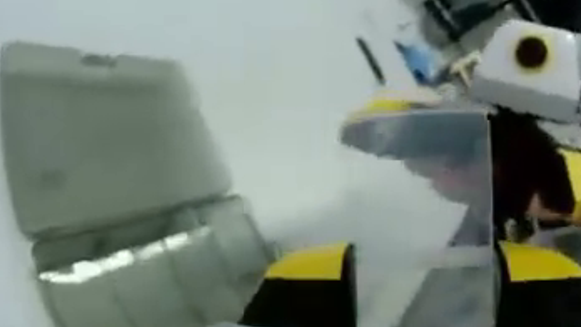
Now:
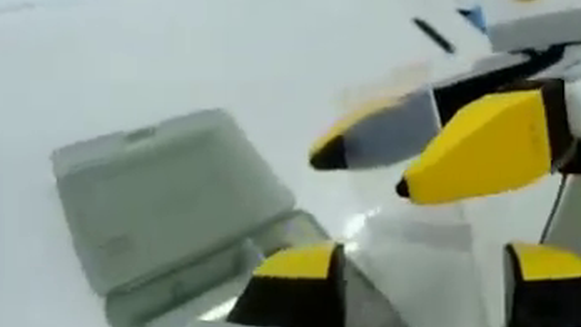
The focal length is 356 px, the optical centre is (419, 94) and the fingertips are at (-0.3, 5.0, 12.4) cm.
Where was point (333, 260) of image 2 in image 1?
[345, 263]
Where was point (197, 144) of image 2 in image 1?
[147, 91]
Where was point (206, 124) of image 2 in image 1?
[161, 73]
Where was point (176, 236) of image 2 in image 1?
[108, 185]
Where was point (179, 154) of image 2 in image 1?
[127, 95]
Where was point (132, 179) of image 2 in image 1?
[76, 107]
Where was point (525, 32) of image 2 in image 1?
[513, 96]
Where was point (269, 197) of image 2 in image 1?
[207, 174]
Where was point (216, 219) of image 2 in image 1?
[152, 181]
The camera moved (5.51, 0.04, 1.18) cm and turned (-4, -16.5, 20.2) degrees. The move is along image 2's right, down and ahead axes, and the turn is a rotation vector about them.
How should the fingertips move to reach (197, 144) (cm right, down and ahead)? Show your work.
Same point in image 1: (147, 91)
Lens distortion: too large to triangulate
Depth ≈ 25.2 cm
Right of the camera ≈ -18.4 cm
Down from the camera ≈ 4.2 cm
From the fingertips = (right, down, depth) - fingertips = (-18.4, 4.2, 25.2) - (-0.3, 5.0, 12.4) = (-18.1, -0.8, 12.8) cm
If I closed now, would that point be between the fingertips? no
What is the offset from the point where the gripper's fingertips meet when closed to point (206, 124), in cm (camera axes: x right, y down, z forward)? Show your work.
Same point in image 1: (161, 73)
Lens distortion: too large to triangulate
Depth ≈ 26.3 cm
Right of the camera ≈ -18.1 cm
Down from the camera ≈ 2.6 cm
From the fingertips = (right, down, depth) - fingertips = (-18.1, 2.6, 26.3) - (-0.3, 5.0, 12.4) = (-17.8, -2.4, 13.9) cm
If I closed now, would that point be between the fingertips? no
